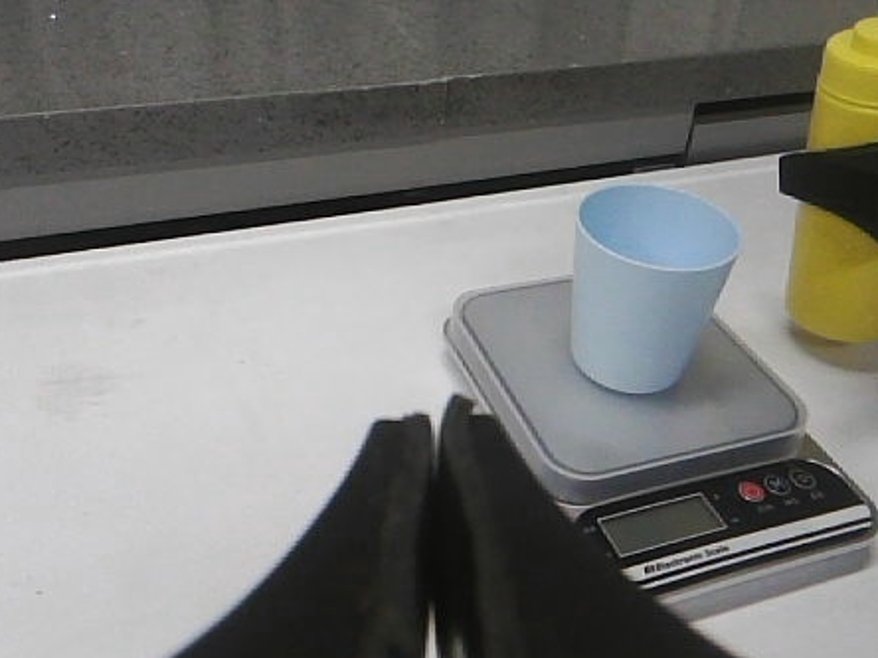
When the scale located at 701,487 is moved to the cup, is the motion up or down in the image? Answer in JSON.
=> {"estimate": "up"}
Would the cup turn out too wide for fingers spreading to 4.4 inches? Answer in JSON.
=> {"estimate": false}
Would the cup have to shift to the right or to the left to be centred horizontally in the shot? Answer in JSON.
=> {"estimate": "left"}
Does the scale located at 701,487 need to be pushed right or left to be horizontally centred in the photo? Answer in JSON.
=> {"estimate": "left"}
